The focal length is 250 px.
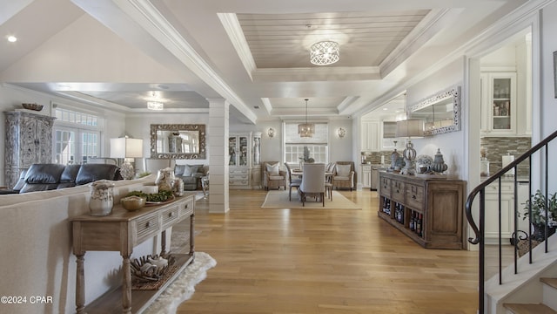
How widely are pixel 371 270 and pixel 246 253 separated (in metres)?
1.42

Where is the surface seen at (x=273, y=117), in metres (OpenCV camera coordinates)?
(-0.17, -1.44, 9.22)

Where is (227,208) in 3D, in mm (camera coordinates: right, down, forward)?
(-1099, 1117, 5480)

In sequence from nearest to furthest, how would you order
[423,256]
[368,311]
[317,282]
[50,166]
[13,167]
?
[368,311], [317,282], [423,256], [50,166], [13,167]

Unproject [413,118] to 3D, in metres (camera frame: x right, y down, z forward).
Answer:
(2.40, -0.69, 4.50)

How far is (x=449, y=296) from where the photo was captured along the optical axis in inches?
84.0

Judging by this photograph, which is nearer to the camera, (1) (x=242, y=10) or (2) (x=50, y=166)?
(1) (x=242, y=10)

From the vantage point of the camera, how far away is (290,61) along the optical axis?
4.27m

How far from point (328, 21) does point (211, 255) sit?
312 centimetres

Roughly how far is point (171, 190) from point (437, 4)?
2.97m

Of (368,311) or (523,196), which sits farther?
(523,196)

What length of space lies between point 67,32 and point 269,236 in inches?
196

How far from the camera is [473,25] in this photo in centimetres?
268

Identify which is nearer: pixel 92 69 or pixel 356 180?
pixel 92 69

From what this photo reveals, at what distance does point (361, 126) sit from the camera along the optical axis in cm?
884

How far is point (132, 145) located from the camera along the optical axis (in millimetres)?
3523

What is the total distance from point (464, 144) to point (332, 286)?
8.18 ft

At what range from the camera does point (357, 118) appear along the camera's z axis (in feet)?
28.0

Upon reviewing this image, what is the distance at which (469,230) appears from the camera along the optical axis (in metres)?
3.20

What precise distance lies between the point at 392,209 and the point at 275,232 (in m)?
2.13

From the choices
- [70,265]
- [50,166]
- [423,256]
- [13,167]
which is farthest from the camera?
[13,167]

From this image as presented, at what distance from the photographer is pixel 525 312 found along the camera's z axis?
1.55 metres

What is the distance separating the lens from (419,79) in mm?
4312
